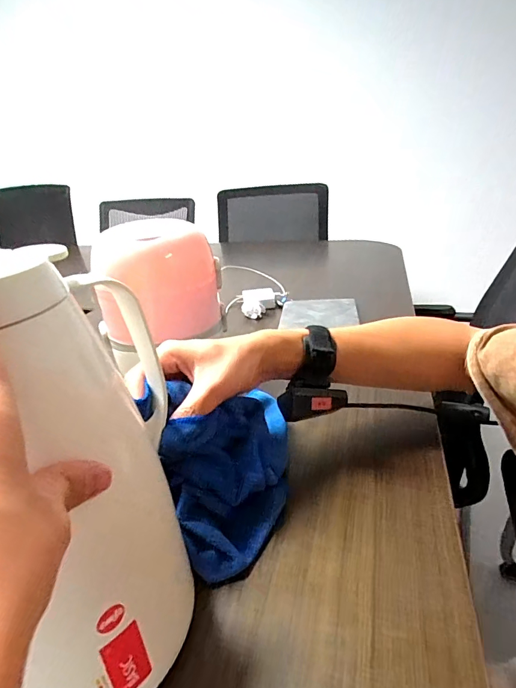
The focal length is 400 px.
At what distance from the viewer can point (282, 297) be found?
865mm

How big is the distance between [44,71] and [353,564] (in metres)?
1.812

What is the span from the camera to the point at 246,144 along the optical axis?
139.0 centimetres

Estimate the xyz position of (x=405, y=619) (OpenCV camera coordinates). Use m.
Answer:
(0.101, 0.189, 0.273)

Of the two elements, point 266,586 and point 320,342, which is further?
point 320,342

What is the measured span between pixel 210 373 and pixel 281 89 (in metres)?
0.963

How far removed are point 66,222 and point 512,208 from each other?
66.13 inches

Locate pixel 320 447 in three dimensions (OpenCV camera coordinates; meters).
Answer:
(0.072, 0.118, 0.456)

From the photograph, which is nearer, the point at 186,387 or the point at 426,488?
the point at 186,387

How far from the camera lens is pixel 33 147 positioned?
166.9cm

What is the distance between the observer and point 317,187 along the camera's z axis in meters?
1.591

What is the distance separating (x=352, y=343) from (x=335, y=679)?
0.266m

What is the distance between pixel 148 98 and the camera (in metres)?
1.321

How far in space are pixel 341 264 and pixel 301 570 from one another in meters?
1.160

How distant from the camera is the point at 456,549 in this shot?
1.038 feet

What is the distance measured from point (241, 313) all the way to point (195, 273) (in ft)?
0.925

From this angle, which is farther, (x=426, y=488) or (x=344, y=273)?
(x=344, y=273)

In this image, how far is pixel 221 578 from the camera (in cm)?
30.8

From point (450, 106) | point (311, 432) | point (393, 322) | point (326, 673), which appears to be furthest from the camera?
point (450, 106)

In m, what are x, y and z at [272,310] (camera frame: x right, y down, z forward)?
(0.030, -0.070, 0.836)

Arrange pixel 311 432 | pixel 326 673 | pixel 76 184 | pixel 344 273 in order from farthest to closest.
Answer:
pixel 76 184, pixel 344 273, pixel 311 432, pixel 326 673

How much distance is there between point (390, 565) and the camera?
311mm

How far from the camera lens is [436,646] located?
0.845ft
